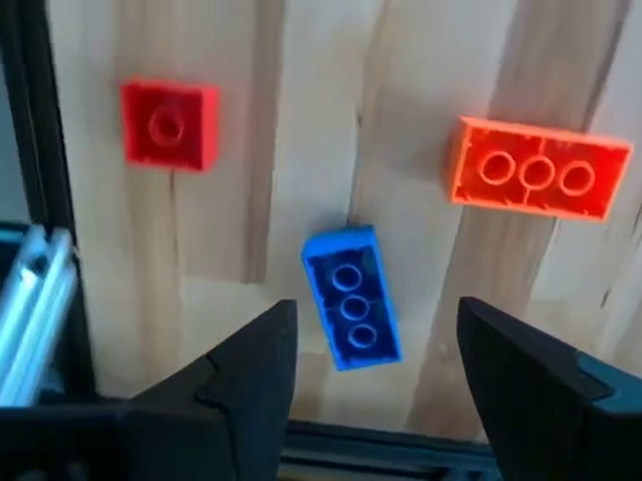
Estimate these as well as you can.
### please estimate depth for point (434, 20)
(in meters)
0.168 meters

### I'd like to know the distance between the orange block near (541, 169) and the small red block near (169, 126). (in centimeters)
14.7 centimeters

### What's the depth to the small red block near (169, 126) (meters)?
0.173 meters

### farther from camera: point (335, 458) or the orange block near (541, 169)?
point (335, 458)

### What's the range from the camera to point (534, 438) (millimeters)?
70 millimeters

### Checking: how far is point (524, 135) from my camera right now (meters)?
0.160 meters

